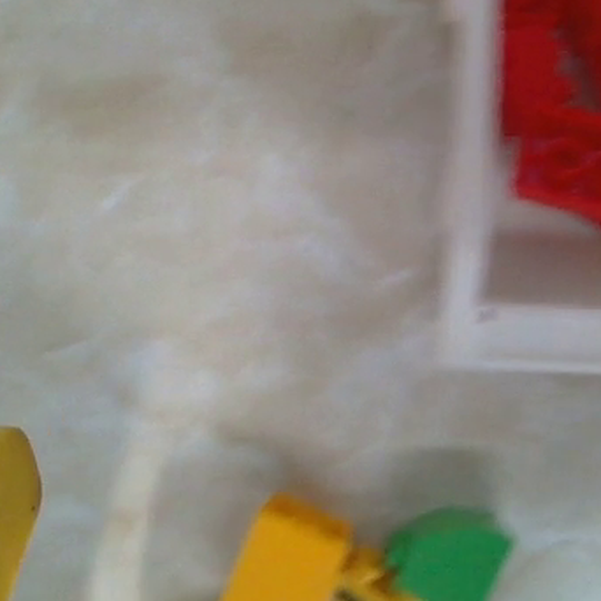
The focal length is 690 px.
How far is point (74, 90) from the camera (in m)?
0.289
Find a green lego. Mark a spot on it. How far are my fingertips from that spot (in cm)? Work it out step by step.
Where the fingertips would meet: pixel (379, 469), depth ≈ 9.4 cm
Green lego: pixel (448, 554), depth ≈ 22.3 cm
Ahead = object depth - fingertip depth = 22.3 - 9.4 = 12.9 cm
Right of the fingertips ≈ 2.4 cm
Down from the fingertips ≈ 7.5 cm
Distance = sqrt(ahead^2 + right^2 + down^2) = sqrt(12.9^2 + 2.4^2 + 7.5^2) = 15.1 cm
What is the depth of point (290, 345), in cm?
26.7
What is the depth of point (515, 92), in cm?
25.1
